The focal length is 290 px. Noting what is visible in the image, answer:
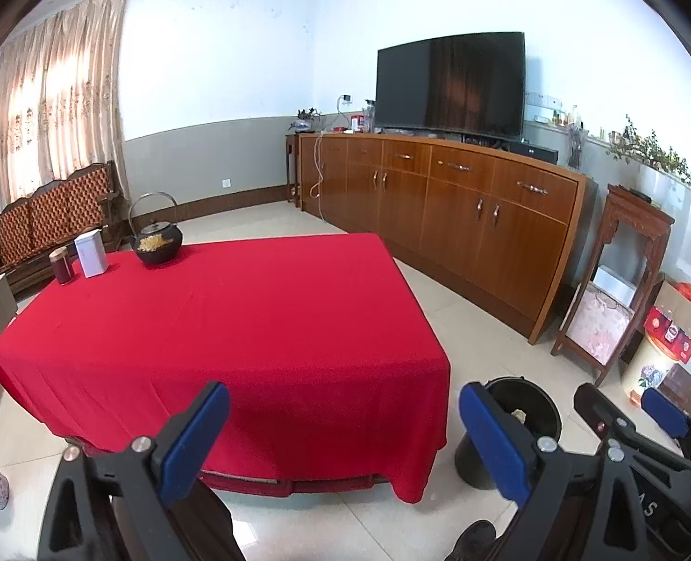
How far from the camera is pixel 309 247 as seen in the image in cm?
72.3

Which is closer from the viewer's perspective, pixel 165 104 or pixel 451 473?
pixel 451 473

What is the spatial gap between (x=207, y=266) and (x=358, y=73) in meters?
2.42

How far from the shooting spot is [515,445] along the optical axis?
2.69 inches

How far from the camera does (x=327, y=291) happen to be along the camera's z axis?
21.18 inches

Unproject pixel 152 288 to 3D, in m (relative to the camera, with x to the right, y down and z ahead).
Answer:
(-0.437, 0.009, 0.542)

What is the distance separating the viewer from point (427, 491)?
1.832 ft

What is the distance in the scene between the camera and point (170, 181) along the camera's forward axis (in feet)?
7.66

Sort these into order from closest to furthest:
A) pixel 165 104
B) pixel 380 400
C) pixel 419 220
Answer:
1. pixel 380 400
2. pixel 419 220
3. pixel 165 104

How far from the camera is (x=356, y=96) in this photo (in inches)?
87.25

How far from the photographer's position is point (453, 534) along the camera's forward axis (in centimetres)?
43.8

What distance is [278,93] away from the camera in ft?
8.26

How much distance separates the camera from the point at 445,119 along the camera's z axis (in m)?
1.44

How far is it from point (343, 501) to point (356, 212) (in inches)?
69.64

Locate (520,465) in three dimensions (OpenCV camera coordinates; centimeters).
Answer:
(5.4, 5.5, 6.1)

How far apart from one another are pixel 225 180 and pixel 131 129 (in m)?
1.20

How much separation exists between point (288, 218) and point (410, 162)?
1.40m

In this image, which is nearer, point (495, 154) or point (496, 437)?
point (496, 437)

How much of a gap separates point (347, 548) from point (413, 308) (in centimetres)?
56.1

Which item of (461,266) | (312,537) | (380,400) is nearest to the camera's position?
(380,400)

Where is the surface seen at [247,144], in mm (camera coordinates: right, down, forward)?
(-1002, -1432, 2603)

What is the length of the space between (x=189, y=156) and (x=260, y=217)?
100.5 cm

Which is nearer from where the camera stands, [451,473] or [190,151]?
[451,473]
